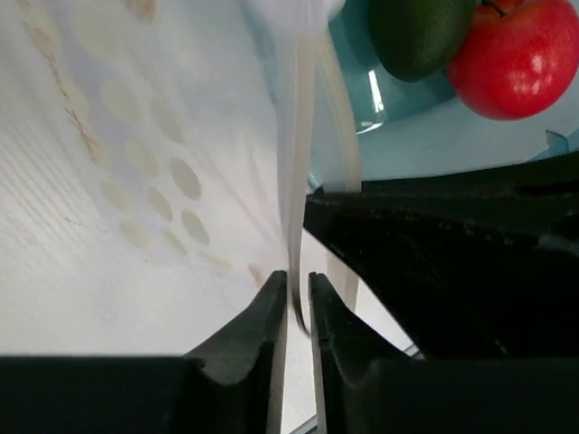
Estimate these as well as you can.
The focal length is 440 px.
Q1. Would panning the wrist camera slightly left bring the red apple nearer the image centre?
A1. no

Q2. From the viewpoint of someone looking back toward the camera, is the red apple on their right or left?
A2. left

